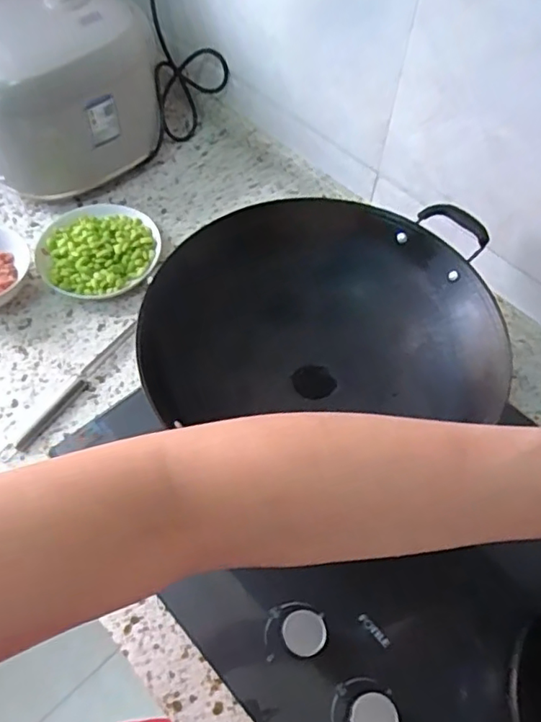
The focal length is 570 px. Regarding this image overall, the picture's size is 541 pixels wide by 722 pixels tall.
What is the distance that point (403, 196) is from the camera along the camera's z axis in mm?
764

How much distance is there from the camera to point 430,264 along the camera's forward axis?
2.049ft

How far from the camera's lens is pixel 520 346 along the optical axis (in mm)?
717

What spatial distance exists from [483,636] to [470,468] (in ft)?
2.398

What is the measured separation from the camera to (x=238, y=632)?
2.636 feet

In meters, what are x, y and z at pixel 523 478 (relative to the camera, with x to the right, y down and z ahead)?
(0.105, 0.049, 0.236)

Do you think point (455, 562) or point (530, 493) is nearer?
point (530, 493)

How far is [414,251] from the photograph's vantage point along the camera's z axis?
63.4 centimetres

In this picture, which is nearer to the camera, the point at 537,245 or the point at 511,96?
the point at 511,96

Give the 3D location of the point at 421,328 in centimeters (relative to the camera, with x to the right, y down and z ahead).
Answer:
(16.5, -3.5, 62.0)

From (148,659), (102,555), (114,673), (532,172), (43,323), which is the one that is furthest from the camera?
(114,673)

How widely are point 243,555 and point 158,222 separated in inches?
26.75

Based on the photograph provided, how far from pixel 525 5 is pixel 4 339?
672mm

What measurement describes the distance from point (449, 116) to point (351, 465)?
1.745 ft

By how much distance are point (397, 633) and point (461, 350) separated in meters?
0.502

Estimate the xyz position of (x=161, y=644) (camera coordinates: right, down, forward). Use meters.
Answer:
(-0.107, 0.276, 0.540)

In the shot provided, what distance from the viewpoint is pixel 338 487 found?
239mm

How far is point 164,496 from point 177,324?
384 mm

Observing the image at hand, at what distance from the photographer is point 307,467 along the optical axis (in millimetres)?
238

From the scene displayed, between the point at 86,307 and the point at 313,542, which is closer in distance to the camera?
the point at 313,542

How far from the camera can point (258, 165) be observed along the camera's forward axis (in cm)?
91.6

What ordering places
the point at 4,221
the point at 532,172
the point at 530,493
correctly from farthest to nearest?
1. the point at 4,221
2. the point at 532,172
3. the point at 530,493

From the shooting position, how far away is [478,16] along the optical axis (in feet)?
1.809
